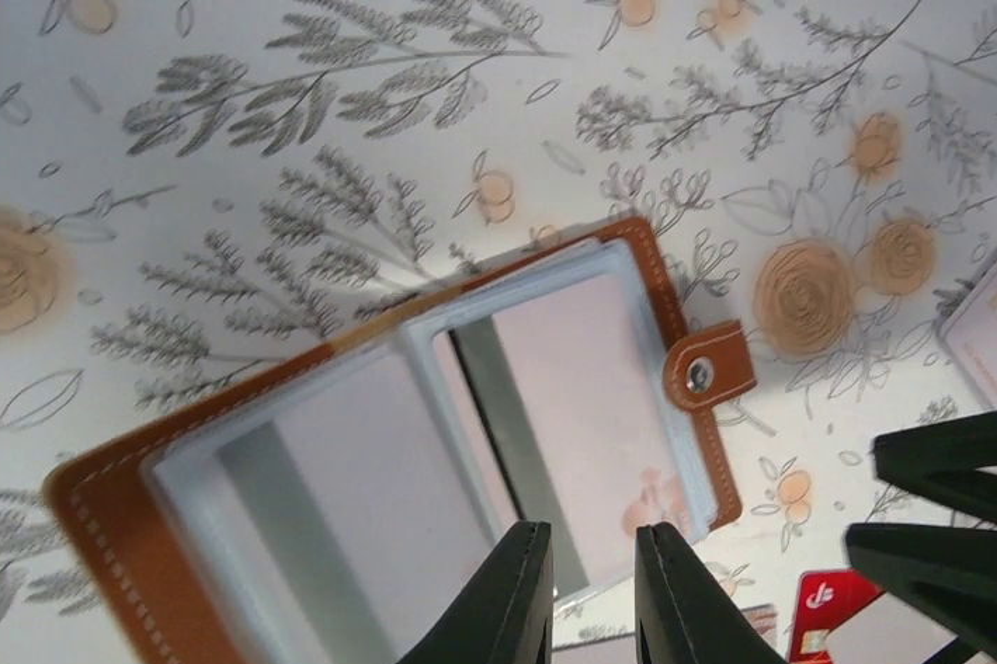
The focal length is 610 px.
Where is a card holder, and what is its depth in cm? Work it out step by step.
Position in the image: (278, 539)
Opposite edges: (122, 624), (742, 332)
Span in pixels = sqrt((742 - 122)**2 + (624 - 332)**2) = 685 px
True span ~ 17.5 cm
Depth = focal length * true span / span in pixels = 610 * 17.5 / 685 = 15.6 cm
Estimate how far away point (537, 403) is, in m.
0.177
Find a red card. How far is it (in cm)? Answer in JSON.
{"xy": [837, 593], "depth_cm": 22.1}
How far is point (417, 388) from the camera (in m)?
0.165
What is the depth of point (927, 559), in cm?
13.0
